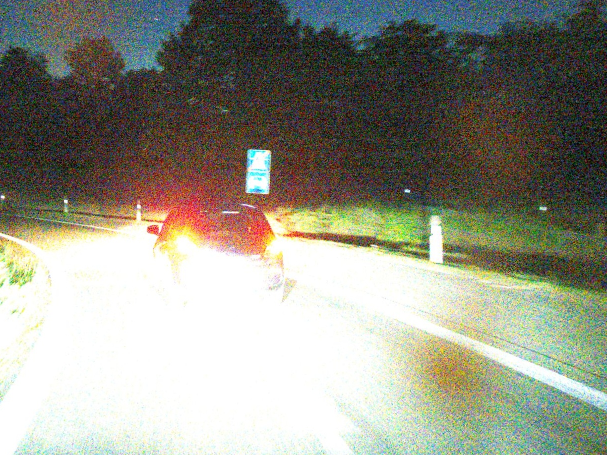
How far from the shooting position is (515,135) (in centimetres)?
5340

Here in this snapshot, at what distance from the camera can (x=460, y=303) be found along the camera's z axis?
39.1 ft

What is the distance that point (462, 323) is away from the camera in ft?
33.4

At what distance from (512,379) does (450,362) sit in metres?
0.83

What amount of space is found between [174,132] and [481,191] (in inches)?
958

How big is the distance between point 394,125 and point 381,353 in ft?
85.6

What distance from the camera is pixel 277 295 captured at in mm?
10272

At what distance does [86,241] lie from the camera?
88.3 feet

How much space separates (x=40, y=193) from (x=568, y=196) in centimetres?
4537

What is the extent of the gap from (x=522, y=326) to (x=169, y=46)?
3513 cm

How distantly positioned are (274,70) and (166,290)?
2508cm

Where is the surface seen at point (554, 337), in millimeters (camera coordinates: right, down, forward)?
(2799, 1165, 9244)

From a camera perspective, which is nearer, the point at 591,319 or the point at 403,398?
the point at 403,398

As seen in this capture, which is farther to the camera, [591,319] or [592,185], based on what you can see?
[592,185]

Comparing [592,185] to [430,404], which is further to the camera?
[592,185]

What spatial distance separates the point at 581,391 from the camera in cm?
665

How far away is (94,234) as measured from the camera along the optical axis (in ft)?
101

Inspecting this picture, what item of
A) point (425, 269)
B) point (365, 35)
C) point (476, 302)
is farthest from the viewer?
point (365, 35)

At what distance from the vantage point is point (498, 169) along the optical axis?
55.5 metres

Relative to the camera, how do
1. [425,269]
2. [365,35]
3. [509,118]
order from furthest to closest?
1. [509,118]
2. [365,35]
3. [425,269]

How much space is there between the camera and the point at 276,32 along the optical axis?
1741 inches

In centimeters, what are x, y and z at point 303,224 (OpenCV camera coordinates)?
(1, -16, 3770)

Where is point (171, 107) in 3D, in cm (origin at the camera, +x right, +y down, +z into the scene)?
(-691, -601, 4146)
